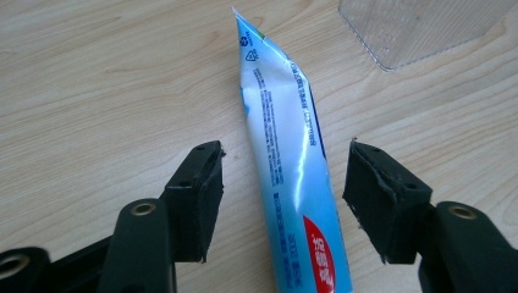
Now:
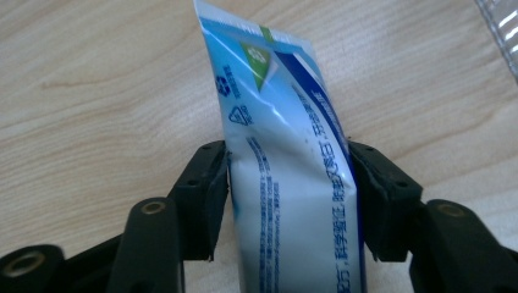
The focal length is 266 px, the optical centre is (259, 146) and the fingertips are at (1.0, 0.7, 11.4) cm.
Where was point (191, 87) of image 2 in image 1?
[210, 68]
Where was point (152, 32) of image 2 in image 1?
[185, 43]
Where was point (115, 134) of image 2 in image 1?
[159, 95]
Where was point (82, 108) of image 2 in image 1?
[136, 82]
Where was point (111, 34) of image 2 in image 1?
[158, 44]
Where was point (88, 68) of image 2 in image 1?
[141, 61]
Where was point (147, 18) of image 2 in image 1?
[181, 36]
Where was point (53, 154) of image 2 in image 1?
[111, 109]
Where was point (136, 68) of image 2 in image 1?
[175, 60]
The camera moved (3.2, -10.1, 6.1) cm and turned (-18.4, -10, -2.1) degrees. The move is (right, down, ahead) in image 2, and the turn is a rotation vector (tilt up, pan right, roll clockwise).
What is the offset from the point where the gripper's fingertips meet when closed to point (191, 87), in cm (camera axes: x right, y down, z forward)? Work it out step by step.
Same point in image 1: (210, 68)
Lens distortion: small
With the camera's turn undone = (210, 68) rotated by (18.4, 10, 2.1) degrees = (258, -37)
Shift in y = -37 - 87 = -124 px
Pixels from centre = -37 - 146 = -183 px
Depth = (focal length × move down - pixels from centre × move ahead) / shift = (266 × (-10.1) - (-183) × 6.1) / (-124) = (-2686.6 - (-1116.3)) / (-124) = -1570.3 / (-124) = 12.7 cm
Right of the camera = (x - centre x) × depth / focal length = (191 - 259) × 12.7 / 266 = -3.2 cm
Down from the camera = (y - centre y) × depth / focal length = (87 - 146) × 12.7 / 266 = -2.8 cm
Offset = (right, down, depth) - fingertips = (-3.2, -2.8, 12.7) - (1.0, 0.7, 11.4) = (-4.2, -3.5, 1.3) cm
Would the fingertips close on that exact spot? no
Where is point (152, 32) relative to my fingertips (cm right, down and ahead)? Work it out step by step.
Same point in image 1: (185, 43)
Lens distortion: small
With the camera's turn undone = (185, 43) rotated by (18.4, 10, 2.1) degrees = (230, -70)
Shift in y = -70 - 32 = -102 px
Pixels from centre = -70 - 146 = -216 px
Depth = (focal length × move down - pixels from centre × move ahead) / shift = (266 × (-10.1) - (-216) × 6.1) / (-102) = (-2686.6 - (-1317.6)) / (-102) = -1369 / (-102) = 13.4 cm
Right of the camera = (x - centre x) × depth / focal length = (152 - 259) × 13.4 / 266 = -5.4 cm
Down from the camera = (y - centre y) × depth / focal length = (32 - 146) × 13.4 / 266 = -5.7 cm
Offset = (right, down, depth) - fingertips = (-5.4, -5.7, 13.4) - (1.0, 0.7, 11.4) = (-6.4, -6.4, 2.0) cm
Would the fingertips close on that exact spot? no
